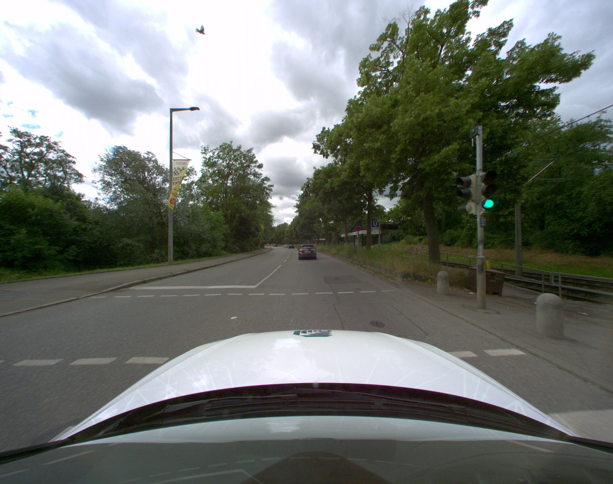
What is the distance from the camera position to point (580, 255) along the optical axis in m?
17.0

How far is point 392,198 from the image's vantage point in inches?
488

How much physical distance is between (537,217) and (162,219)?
115 feet

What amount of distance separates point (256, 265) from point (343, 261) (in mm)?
7032

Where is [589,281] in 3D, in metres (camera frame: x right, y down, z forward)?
(15.53, 2.17, 12.57)

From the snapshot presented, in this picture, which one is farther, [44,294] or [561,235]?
[561,235]

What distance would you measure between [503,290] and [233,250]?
104 ft

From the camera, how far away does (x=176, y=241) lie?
21445mm

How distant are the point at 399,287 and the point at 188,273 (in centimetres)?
1155

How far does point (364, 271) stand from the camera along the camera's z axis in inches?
491

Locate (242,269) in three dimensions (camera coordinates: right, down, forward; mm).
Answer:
(-4118, 1767, 15051)

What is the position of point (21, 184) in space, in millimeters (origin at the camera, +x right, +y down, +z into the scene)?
(-41842, -8333, 34616)

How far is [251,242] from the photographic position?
152 ft

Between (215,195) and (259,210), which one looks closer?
(215,195)

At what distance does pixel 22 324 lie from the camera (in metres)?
4.91

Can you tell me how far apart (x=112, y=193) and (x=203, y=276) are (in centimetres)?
1474

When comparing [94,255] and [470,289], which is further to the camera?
[94,255]

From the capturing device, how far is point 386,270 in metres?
10.5

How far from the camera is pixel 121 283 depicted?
9.25m

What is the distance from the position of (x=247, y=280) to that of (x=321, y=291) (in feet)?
14.1

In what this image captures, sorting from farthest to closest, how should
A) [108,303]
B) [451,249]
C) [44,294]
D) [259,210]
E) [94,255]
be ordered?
[259,210] → [451,249] → [94,255] → [44,294] → [108,303]

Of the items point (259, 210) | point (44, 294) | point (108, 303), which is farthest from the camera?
point (259, 210)

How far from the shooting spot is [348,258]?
60.0 feet
